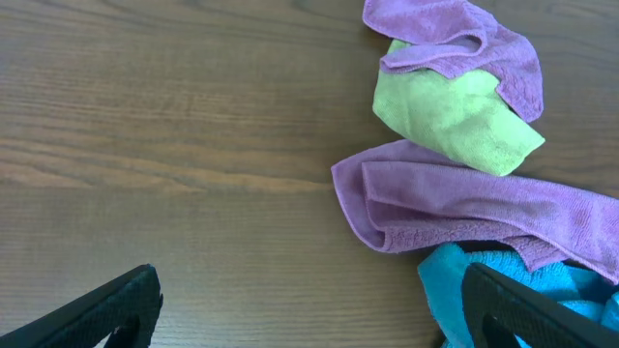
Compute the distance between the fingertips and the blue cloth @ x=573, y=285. Measured from the fingertips, the blue cloth @ x=573, y=285 is 0.325 m away.
